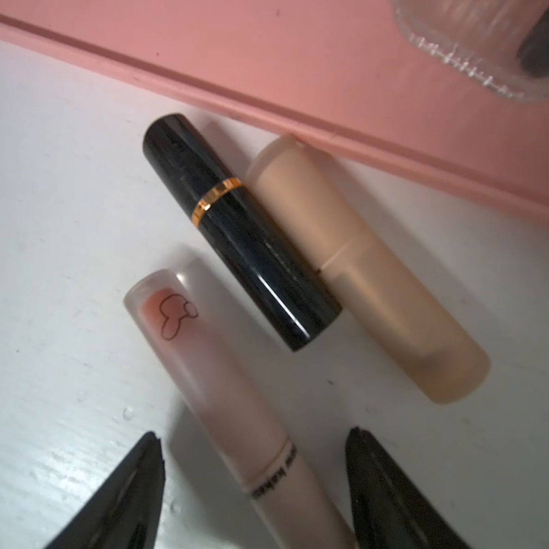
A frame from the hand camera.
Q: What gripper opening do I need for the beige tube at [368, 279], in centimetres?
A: ~1.9 cm
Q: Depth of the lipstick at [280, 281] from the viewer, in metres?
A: ~0.088 m
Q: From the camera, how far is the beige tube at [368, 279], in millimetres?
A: ~86 mm
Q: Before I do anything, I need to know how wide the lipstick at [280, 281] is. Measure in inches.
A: ~0.7 in
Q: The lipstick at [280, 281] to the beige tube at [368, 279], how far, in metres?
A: ~0.024 m
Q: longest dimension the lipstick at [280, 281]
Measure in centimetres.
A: ~7.8 cm
